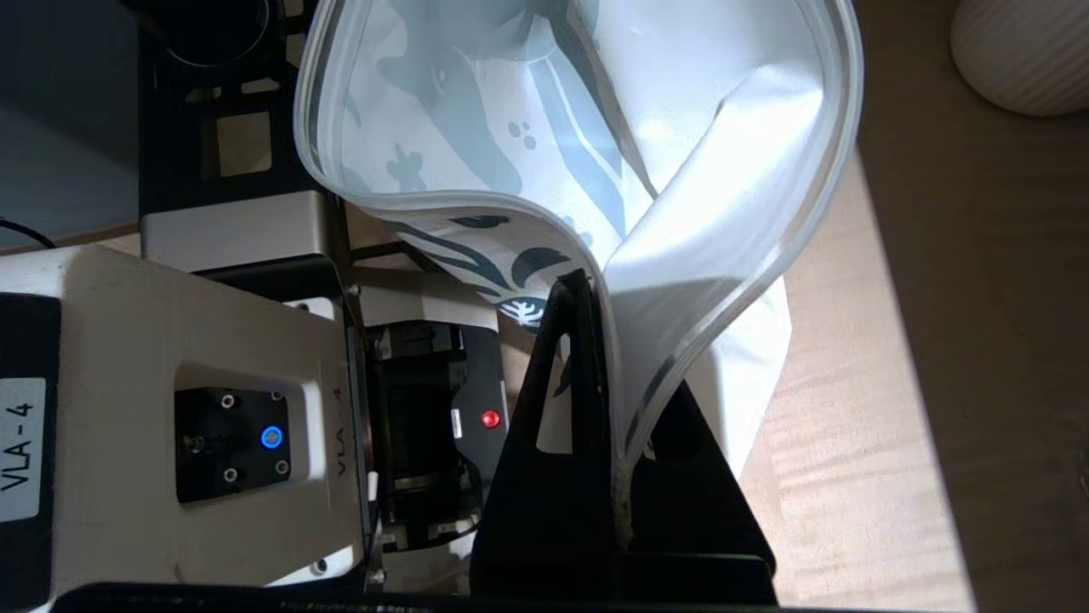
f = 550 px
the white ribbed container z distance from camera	26.7 cm
